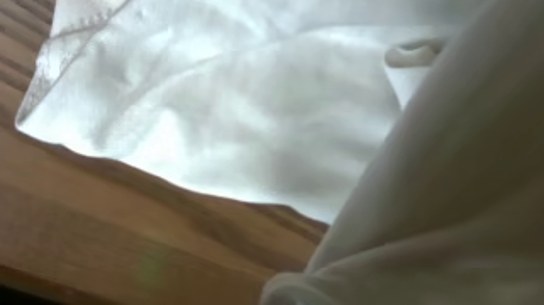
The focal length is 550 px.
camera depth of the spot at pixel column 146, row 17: 13.1 centimeters
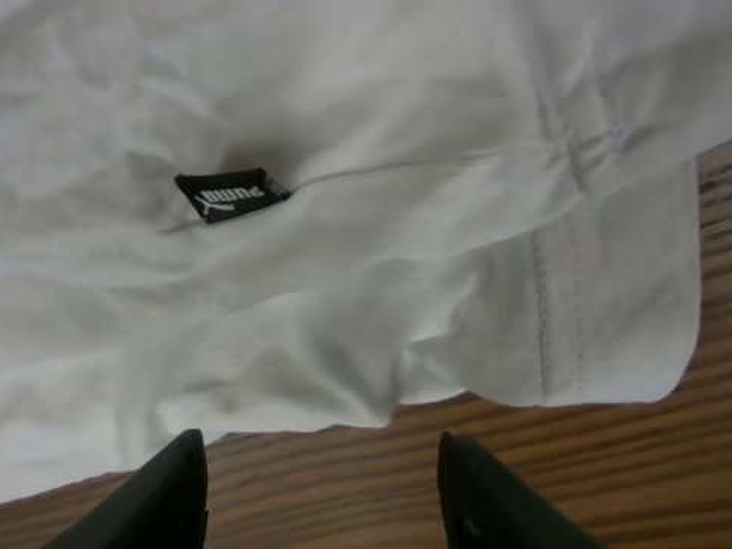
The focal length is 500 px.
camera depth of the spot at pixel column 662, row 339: 11.9 centimeters
